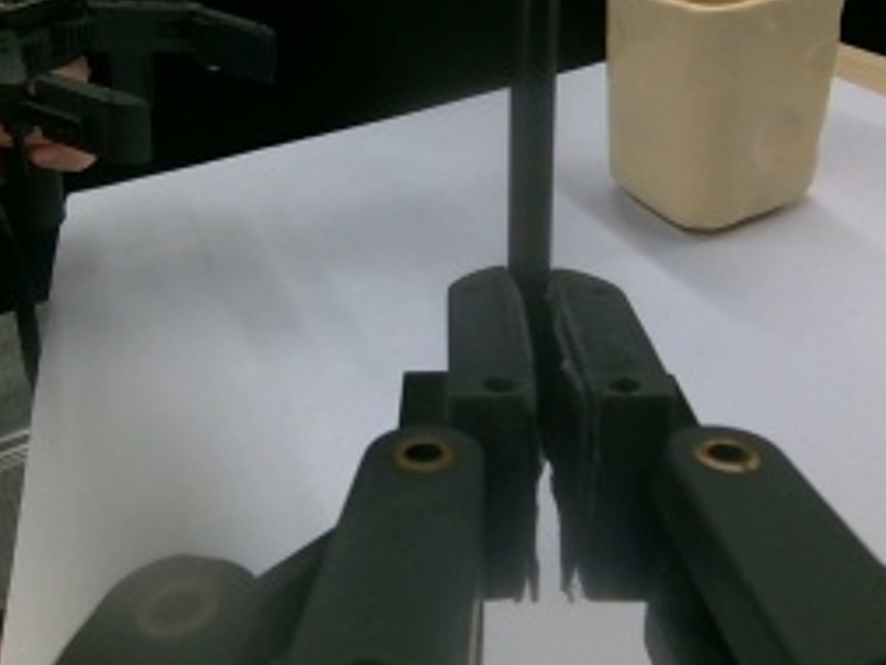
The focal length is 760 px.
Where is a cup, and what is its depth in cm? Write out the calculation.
Position in the image: (726, 85)
Edge pixels: (605, 56), (828, 86)
Size in pixels = sqrt((828 - 605)^2 + (86 - 56)^2) = 225 px
Physical size: about 10.0 cm
Depth = focal length * physical size / size in pixels = 760 * 10.0 / 225 = 33.8 cm
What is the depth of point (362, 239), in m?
0.405
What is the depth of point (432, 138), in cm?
50.3
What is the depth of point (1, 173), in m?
0.345
